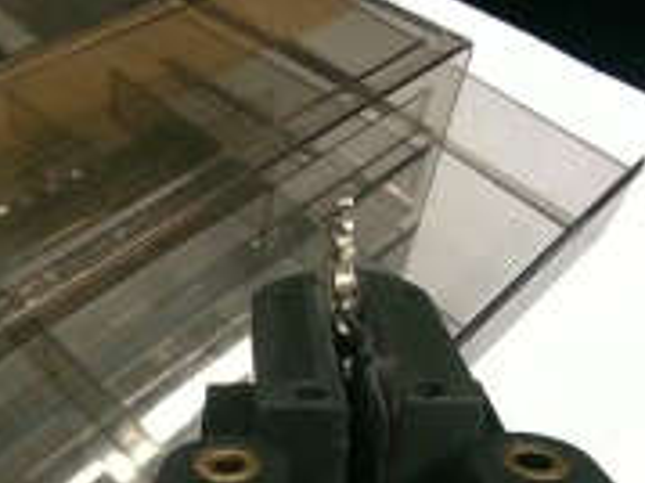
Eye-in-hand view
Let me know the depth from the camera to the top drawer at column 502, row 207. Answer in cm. 25
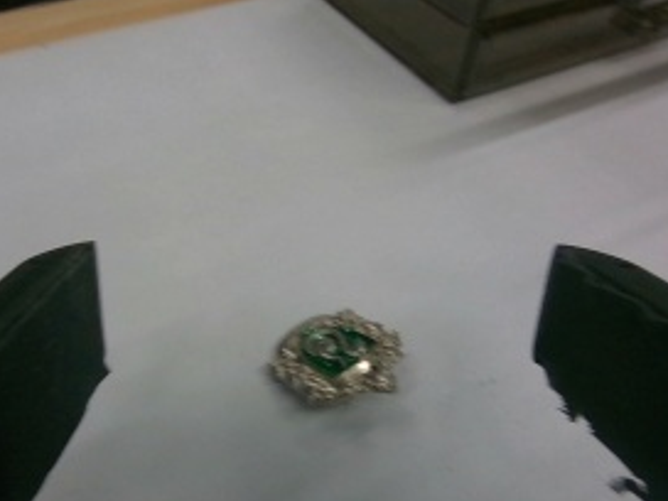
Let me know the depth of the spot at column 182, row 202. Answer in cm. 21
